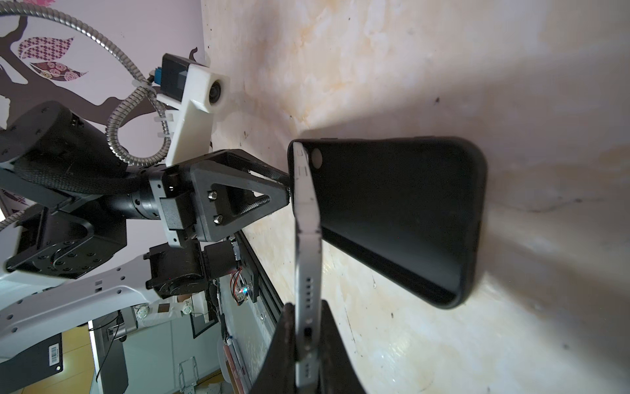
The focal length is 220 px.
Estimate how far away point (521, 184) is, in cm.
7.9
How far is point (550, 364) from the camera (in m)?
0.08
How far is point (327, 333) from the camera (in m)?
0.07
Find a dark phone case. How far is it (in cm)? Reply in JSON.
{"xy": [399, 190], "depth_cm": 11.3}
